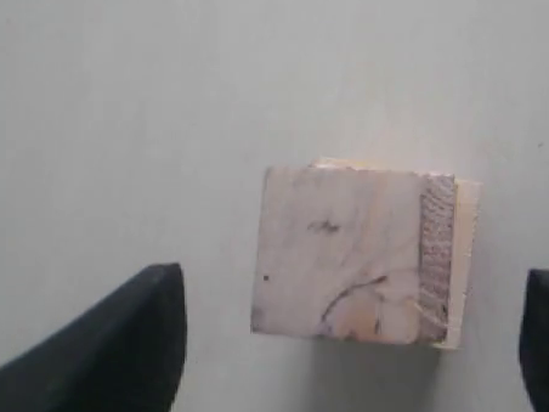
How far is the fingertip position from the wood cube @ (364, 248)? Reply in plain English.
The straight-line distance between the gripper tips and the wood cube @ (364, 248) is 1.9 centimeters.
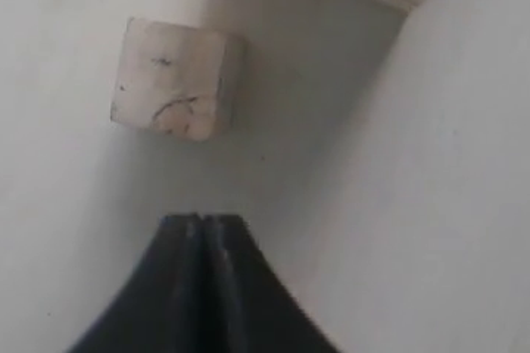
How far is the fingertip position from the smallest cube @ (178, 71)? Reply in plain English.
The straight-line distance between the gripper tips and the smallest cube @ (178, 71) is 14.4 centimeters.
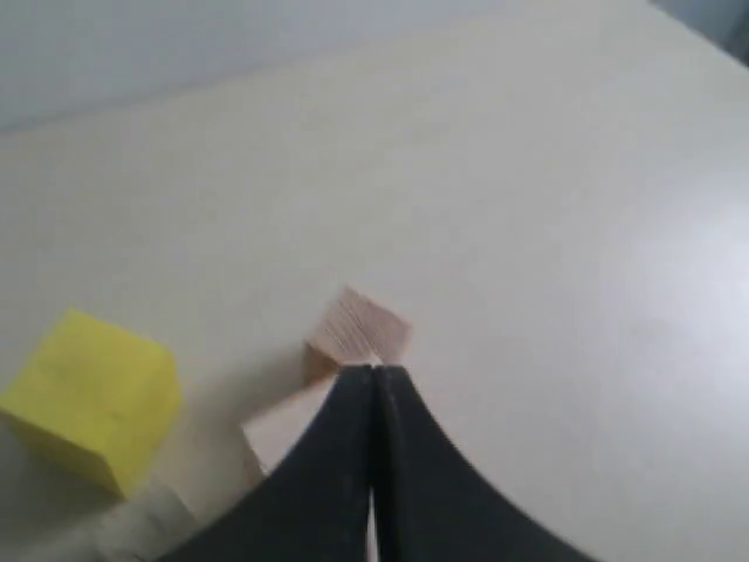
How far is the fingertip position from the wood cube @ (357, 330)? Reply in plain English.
The straight-line distance between the gripper tips and the wood cube @ (357, 330) is 21.9 centimeters.
